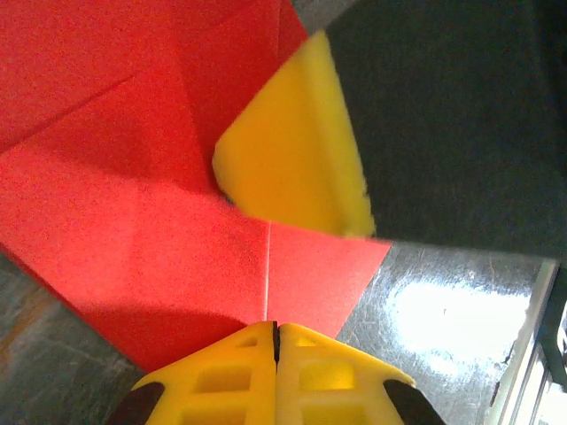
the spot at pixel x=112, y=153 camera depth (inches):
2.8
viewer distance to the spot at pixel x=163, y=33 (inches):
3.1
the spot at pixel x=75, y=15 camera depth (inches):
2.6
camera depth of the spot at pixel x=163, y=74 (inches):
3.1
deeper object, the spot at pixel x=14, y=112 vs the spot at pixel x=312, y=266:
spot at pixel x=312, y=266
distance between the spot at pixel x=163, y=74 and the spot at pixel x=75, y=15 (inches):
0.7
real distance the spot at pixel x=163, y=33 to the spot at pixel x=198, y=60 (inches):
0.4
the spot at pixel x=198, y=60 range from camera (inches):
3.3
